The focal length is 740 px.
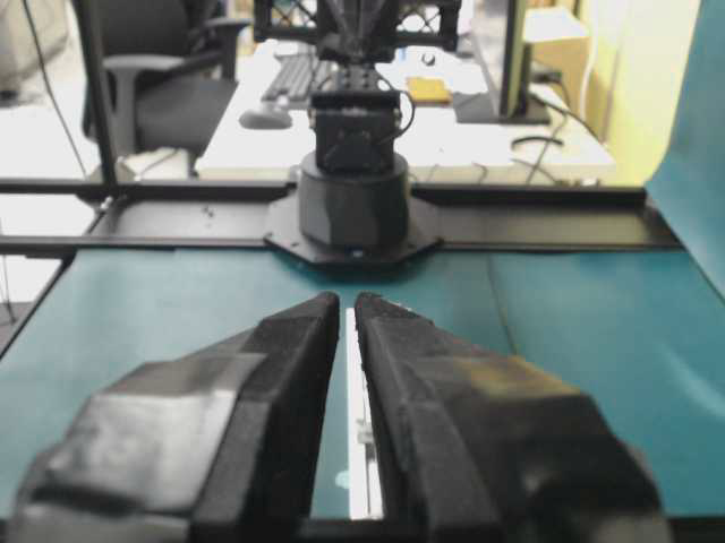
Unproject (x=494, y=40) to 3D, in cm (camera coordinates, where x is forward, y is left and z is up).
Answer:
(128.5, -23.6, 42.6)

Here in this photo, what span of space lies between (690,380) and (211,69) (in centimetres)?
173.1

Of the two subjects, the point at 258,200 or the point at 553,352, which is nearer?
the point at 553,352

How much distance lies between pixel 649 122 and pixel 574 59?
0.311 metres

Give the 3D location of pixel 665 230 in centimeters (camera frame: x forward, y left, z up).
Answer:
(88.6, -36.8, 6.5)

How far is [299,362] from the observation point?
10.7 cm

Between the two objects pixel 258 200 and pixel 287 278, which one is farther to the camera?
pixel 258 200

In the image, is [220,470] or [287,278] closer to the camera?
[220,470]

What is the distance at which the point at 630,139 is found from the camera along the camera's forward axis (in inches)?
87.68

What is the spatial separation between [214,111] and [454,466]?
1890 mm

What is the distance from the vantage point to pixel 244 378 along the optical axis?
0.097 m

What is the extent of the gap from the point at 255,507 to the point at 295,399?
0.072 ft

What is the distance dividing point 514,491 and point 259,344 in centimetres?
5.0

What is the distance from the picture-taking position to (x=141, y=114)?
186.8 centimetres

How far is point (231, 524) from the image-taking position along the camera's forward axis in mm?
78

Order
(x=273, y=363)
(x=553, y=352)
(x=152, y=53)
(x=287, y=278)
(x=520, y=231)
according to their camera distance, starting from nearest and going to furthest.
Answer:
(x=273, y=363) < (x=553, y=352) < (x=287, y=278) < (x=520, y=231) < (x=152, y=53)

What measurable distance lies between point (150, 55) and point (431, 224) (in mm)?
1491

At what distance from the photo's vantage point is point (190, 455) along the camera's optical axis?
79 millimetres

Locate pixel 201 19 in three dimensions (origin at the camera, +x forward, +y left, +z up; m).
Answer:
(2.168, 0.463, 0.779)

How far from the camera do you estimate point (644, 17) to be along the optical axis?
2103 mm

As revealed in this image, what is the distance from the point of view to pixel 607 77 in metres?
2.323

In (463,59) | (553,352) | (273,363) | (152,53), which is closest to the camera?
(273,363)

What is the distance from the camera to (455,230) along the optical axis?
0.878m
